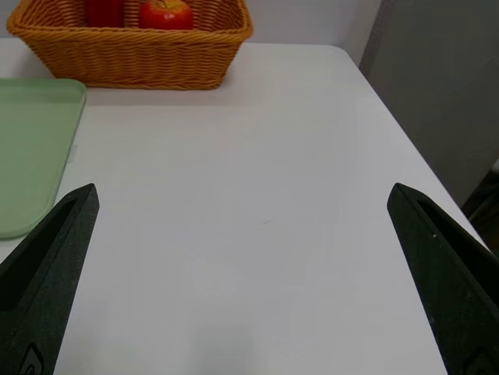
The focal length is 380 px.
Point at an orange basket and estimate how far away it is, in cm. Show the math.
Pixel: (130, 55)
Opposite edges: (27, 44), (240, 44)
Size in the image = 240 - 27 = 213 px
Actual size ≈ 25.2 cm
Distance = focal length · actual size / size in the image = 380 · 25.2 / 213 = 45.0 cm
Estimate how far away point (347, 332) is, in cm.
27.8
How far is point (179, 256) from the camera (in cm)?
31.8
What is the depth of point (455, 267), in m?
0.08
